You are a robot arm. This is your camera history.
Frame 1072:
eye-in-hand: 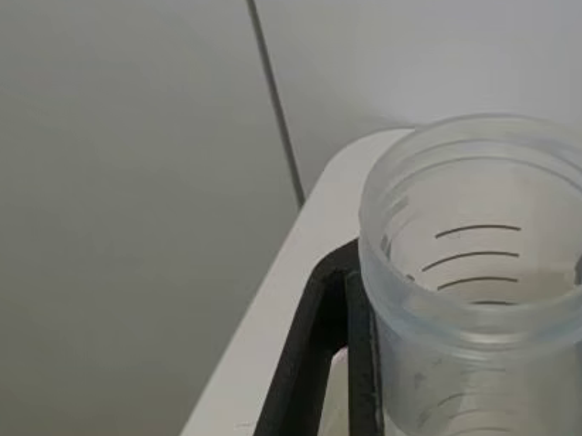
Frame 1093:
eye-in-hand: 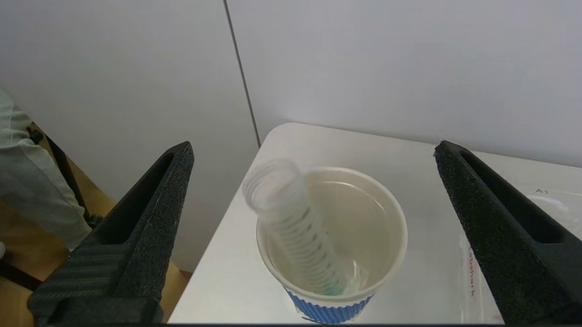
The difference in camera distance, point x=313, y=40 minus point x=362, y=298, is 13.2 centimeters.
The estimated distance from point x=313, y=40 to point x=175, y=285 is 107.3 centimeters.
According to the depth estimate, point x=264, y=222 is 18.8 centimeters from the camera.
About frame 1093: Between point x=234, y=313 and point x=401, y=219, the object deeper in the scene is point x=234, y=313.
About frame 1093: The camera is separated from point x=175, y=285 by 109.7 centimeters.
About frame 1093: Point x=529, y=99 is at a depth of 26.3 centimeters.
